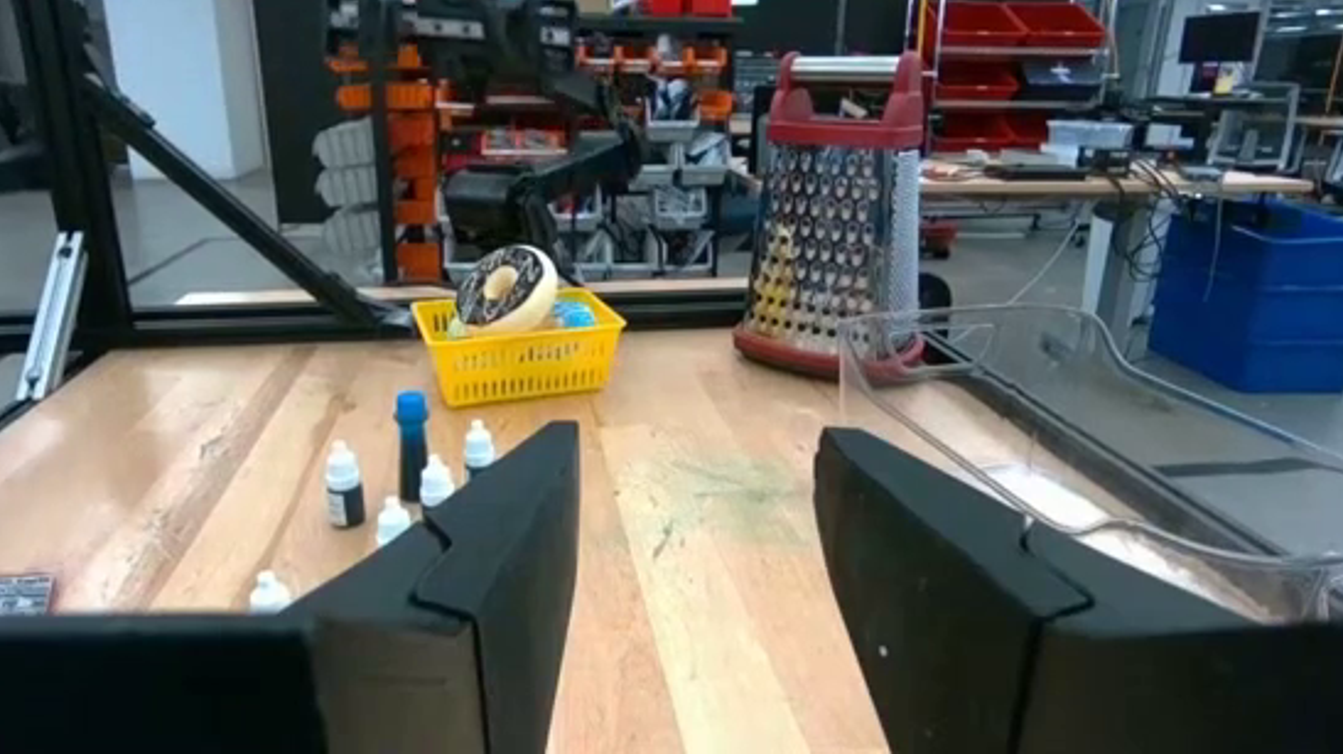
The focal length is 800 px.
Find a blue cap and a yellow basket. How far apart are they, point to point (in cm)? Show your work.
Blue cap: at (408, 401), depth ≈ 45.7 cm
Yellow basket: at (546, 362), depth ≈ 60.5 cm
Difference across the image ≈ 6.8 cm
Depth difference = 60.5 − 45.7 = 14.8 cm
Total distance = √(difference across the image² + depth difference²) = √(6.8² + 14.8²) = 16.3 cm
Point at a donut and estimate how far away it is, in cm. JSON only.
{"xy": [507, 288], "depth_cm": 61.4}
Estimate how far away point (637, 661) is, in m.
0.34
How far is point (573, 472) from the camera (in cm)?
9.3
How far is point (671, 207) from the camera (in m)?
2.32
